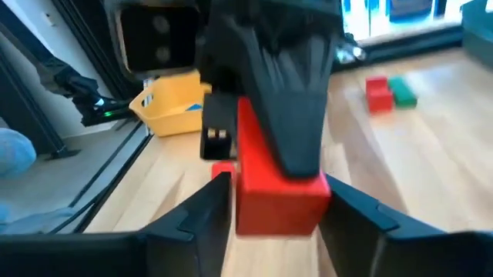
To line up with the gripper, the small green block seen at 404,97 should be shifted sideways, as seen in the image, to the left.
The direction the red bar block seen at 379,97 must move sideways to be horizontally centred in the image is left.
